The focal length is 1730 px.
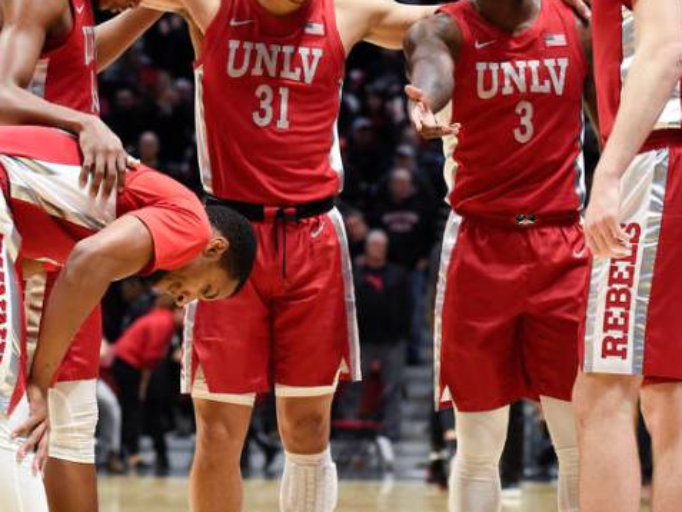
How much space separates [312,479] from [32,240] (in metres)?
1.33

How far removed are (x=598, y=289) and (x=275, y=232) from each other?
122 cm

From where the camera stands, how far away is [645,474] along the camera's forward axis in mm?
12592

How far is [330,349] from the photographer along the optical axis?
5448mm

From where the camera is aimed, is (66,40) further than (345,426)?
No

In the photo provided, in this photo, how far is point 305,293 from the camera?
542cm

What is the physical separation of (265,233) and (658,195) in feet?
4.48

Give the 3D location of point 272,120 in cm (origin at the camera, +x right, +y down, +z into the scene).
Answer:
(-22, -43, 548)

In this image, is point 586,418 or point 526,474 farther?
point 526,474

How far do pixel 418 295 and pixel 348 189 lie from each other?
149 cm

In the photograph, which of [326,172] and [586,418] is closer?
[586,418]

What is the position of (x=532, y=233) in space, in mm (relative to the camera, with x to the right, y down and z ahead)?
(595, -69, 5402)

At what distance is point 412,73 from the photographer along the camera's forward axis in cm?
522

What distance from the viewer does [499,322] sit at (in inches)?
211

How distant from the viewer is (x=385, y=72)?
1727cm

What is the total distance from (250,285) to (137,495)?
20.1 ft

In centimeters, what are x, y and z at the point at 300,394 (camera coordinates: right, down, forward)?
(-13, 43, 543)

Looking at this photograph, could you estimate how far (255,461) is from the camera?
14.3 meters

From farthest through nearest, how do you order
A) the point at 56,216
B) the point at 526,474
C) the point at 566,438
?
the point at 526,474
the point at 566,438
the point at 56,216

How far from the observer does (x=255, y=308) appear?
17.7 ft

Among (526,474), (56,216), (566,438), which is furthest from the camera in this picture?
(526,474)

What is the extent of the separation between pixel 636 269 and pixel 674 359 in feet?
0.82

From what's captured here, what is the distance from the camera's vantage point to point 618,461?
181 inches
